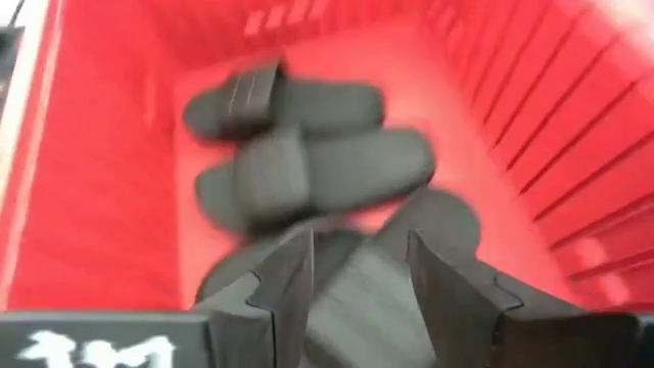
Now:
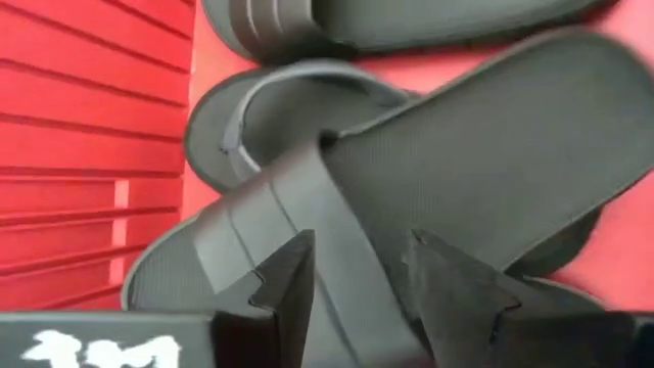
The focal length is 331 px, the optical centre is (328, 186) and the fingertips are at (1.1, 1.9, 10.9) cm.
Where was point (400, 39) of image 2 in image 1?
[347, 201]
